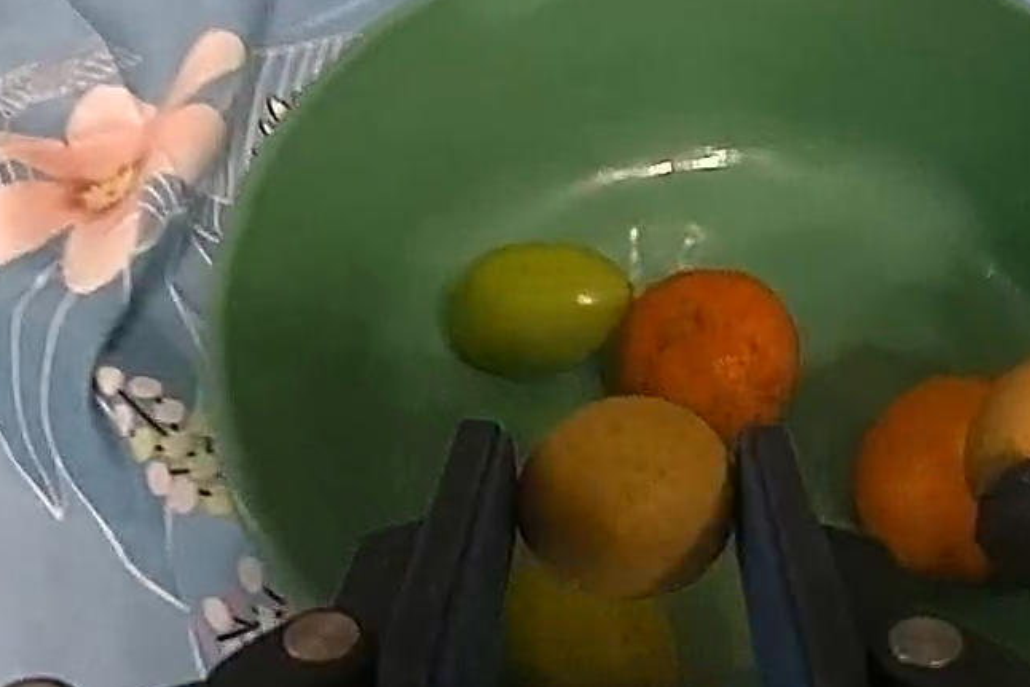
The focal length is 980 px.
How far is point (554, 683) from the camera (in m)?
0.166
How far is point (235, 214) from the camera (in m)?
0.180
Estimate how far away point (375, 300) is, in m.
0.224
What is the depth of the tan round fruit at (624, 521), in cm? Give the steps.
Actual span ≈ 2.4 cm
Opposite edges: (624, 397), (624, 598)
Apparent span = 598 − 397 = 201 px
Distance from the camera = focal length × actual span / apparent span = 980 × 2.4 / 201 = 11.7 cm
